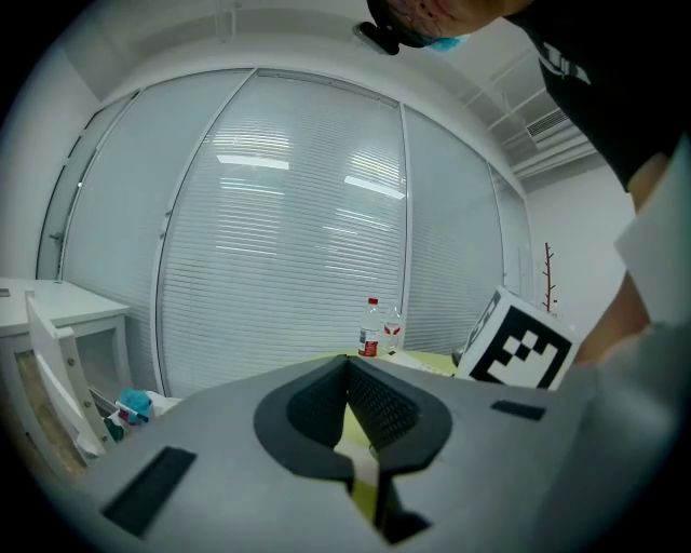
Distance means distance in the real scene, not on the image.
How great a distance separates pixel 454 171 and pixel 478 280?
824mm

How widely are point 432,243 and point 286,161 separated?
855mm

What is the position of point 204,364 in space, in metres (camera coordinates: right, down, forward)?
(-0.600, 0.380, 0.512)

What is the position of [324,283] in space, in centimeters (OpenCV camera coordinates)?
(-8.9, 3.4, 67.9)

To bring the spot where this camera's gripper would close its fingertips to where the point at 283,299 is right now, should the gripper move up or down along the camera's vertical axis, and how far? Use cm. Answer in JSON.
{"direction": "down", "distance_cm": 4.5}

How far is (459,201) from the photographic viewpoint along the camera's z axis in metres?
0.944

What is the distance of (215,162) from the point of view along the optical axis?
1.765 ft

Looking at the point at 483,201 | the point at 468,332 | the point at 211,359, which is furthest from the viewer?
the point at 483,201

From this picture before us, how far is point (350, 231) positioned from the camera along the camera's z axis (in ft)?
2.332

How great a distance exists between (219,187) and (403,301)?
98.6 cm

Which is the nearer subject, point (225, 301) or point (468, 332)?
point (225, 301)

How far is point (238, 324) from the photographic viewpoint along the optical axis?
1.878 ft

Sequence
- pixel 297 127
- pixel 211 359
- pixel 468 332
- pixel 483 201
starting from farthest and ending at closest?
pixel 483 201 → pixel 468 332 → pixel 297 127 → pixel 211 359

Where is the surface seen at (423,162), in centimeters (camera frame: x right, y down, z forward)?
(50.3, -73.0, 86.8)

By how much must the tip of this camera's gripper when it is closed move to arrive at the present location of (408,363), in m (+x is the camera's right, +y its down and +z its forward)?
(0.169, 0.194, 0.299)

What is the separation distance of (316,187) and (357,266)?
403 millimetres

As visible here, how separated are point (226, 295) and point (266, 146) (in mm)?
704

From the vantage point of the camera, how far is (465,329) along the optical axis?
911 mm

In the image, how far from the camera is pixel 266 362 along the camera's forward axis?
0.595m

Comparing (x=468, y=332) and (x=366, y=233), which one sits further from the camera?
(x=468, y=332)

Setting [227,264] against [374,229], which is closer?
[227,264]

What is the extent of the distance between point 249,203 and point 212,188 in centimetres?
20.2

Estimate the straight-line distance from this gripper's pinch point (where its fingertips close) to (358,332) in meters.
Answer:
0.638

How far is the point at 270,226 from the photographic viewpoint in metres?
0.618

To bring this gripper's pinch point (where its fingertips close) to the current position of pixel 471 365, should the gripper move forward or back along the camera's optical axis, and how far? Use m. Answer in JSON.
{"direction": "back", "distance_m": 0.025}

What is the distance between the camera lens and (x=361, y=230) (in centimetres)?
72.4

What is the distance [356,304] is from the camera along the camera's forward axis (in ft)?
2.339
